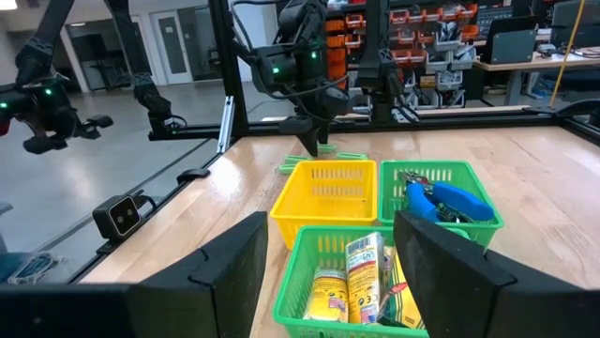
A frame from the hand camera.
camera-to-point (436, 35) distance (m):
2.09
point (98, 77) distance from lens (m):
4.58
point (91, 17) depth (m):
4.24
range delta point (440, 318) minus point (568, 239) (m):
-0.25
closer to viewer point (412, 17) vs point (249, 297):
point (249, 297)
